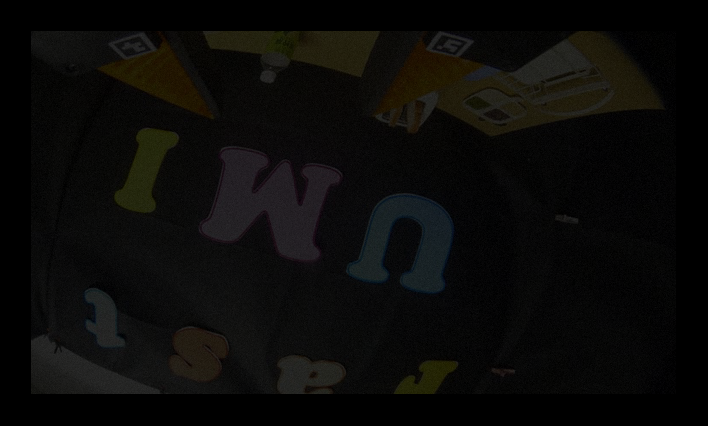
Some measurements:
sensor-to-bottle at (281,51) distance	44.0 centimeters.
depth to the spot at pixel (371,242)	77.7 centimeters.
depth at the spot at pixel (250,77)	69.2 centimeters.
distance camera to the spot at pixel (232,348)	68.3 centimeters.
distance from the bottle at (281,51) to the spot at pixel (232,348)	88.1 centimeters.
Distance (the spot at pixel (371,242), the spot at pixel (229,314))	46.2 centimeters.
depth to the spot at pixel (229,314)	68.3 centimeters.
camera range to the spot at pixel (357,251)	77.0 centimeters.
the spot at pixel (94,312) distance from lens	56.9 centimeters.
